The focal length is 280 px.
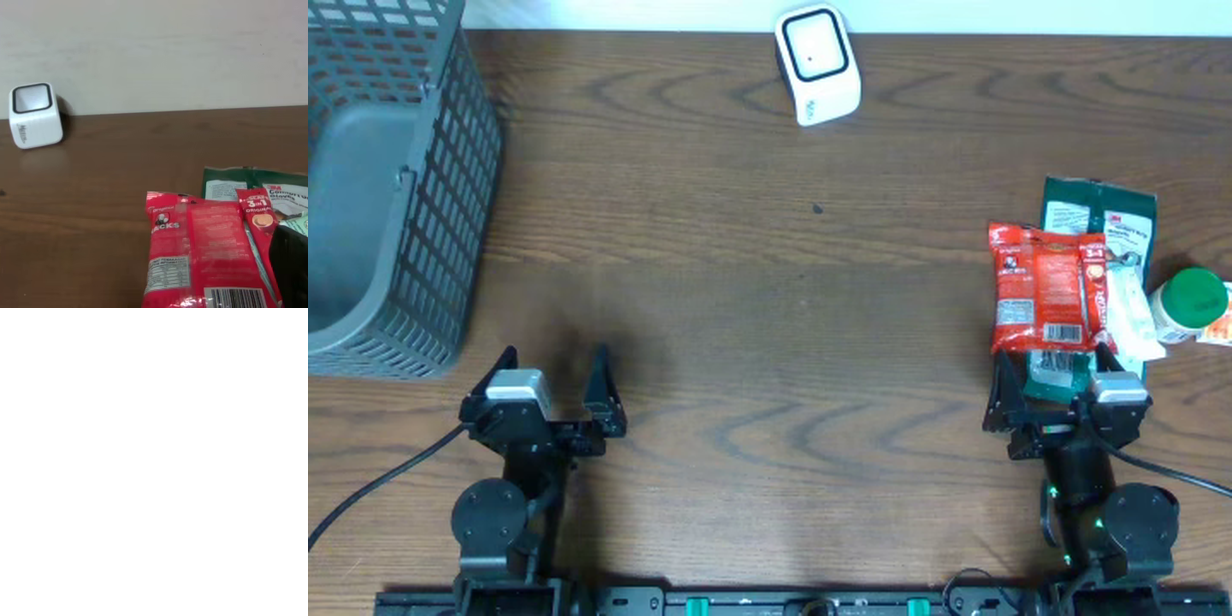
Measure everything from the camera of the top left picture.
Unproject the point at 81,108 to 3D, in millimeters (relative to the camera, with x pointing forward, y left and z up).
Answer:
(603, 161, 102)

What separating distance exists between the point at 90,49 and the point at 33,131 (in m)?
0.199

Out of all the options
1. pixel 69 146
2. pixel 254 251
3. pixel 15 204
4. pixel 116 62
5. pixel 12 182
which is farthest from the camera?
pixel 116 62

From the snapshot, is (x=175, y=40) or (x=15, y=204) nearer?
(x=15, y=204)

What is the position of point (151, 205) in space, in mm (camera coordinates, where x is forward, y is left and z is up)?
(323, 3, -60)

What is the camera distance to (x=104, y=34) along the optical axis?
522mm

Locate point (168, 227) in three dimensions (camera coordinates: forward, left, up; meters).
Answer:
(0.282, -0.014, -0.073)

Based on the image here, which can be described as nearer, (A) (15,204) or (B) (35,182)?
(A) (15,204)

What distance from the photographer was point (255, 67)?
22.11 inches

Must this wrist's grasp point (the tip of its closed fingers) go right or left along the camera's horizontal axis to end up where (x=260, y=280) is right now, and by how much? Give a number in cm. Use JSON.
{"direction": "right", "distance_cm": 9.3}

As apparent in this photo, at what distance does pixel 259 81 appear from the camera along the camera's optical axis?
1.892ft

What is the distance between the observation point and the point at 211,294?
0.218 m

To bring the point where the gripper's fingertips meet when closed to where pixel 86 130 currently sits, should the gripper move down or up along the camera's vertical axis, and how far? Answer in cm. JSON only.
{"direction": "up", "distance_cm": 8.2}

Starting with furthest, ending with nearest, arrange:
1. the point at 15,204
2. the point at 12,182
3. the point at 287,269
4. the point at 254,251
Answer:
the point at 12,182 → the point at 15,204 → the point at 254,251 → the point at 287,269

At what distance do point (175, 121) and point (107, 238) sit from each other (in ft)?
1.037

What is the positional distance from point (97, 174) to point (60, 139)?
128mm

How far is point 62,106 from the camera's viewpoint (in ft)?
1.968

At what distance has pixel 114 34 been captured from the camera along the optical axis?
523 mm

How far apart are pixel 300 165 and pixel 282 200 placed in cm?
12.0

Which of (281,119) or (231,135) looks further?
(281,119)

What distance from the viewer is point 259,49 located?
0.543 m

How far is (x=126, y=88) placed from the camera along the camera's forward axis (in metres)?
0.580

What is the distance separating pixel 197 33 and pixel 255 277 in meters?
0.439

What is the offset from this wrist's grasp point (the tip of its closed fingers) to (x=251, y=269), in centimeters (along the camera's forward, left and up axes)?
(13.9, -8.8, -5.9)

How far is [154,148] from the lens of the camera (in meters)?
0.482

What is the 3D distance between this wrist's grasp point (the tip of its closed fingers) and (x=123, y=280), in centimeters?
19.8

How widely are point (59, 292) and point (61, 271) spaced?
0.075ft
